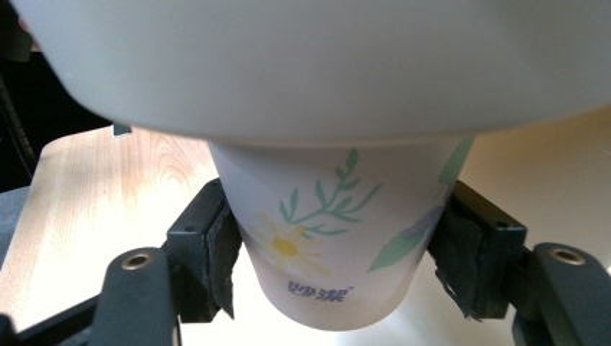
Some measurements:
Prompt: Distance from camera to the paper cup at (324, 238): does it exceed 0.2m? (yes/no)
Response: No.

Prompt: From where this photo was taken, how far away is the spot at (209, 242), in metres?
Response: 0.069m.

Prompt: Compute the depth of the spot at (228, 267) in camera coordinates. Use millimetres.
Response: 80mm.

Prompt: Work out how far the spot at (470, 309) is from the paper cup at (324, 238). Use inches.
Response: 1.6in.

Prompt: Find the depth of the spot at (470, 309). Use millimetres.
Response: 73mm.

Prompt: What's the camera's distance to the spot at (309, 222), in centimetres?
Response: 6.1cm.

